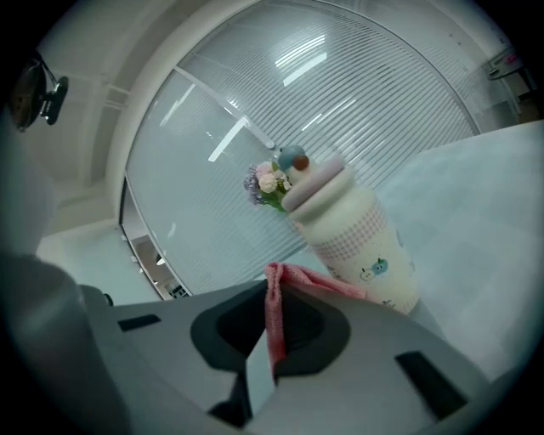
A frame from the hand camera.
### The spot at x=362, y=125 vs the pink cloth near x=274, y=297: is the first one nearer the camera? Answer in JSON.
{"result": false}

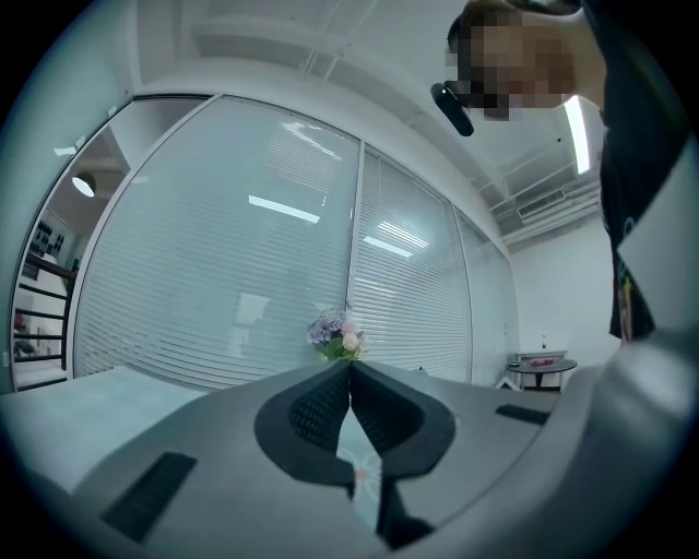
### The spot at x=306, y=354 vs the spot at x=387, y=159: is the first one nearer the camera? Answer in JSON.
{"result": true}

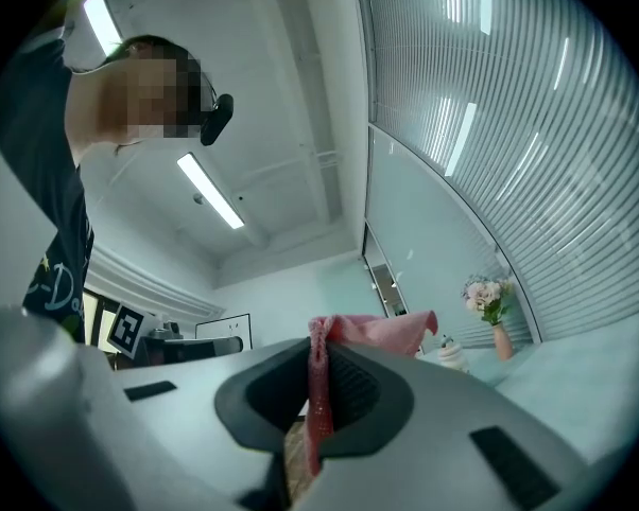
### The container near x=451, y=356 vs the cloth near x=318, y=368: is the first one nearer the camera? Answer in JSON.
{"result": false}

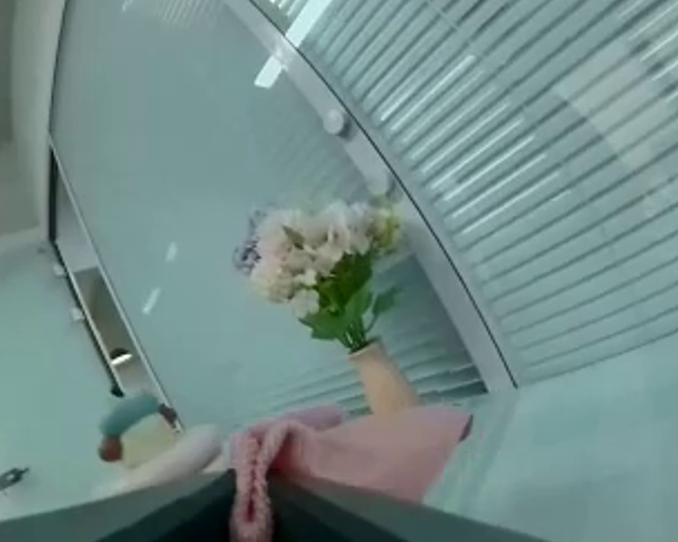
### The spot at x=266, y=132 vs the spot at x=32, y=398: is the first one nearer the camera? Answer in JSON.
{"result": true}

